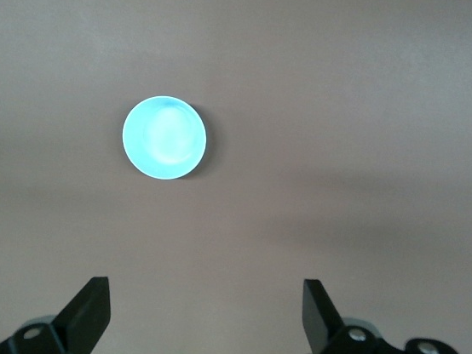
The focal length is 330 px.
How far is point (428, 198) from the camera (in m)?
0.524
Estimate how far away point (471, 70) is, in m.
0.482
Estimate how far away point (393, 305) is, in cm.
56.3
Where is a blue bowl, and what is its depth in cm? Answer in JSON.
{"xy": [164, 129], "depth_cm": 50.7}
